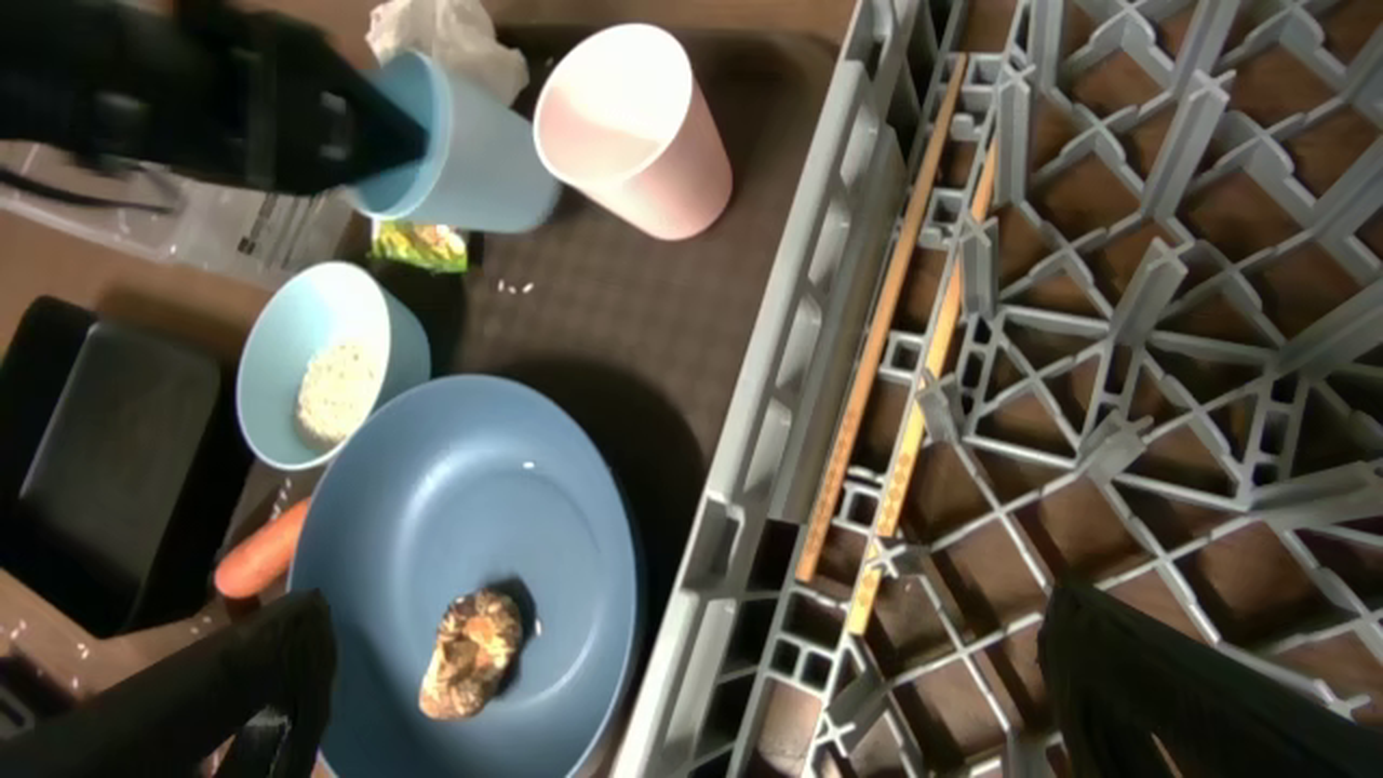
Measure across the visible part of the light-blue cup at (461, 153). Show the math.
Physical size ≈ 6.5 cm
Edges: (451, 222), (472, 83)
Size in pixels = √((472 - 451)² + (222 - 83)²) = 141 px
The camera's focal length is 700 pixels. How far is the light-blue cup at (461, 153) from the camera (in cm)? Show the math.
Depth = focal length · physical size / size in pixels = 700 · 6.5 / 141 = 32.3 cm
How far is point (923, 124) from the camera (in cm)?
31.4
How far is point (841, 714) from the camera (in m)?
0.220
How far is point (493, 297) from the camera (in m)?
0.410
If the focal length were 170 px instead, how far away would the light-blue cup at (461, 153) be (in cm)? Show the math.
Depth = focal length · physical size / size in pixels = 170 · 6.5 / 141 = 7.8 cm
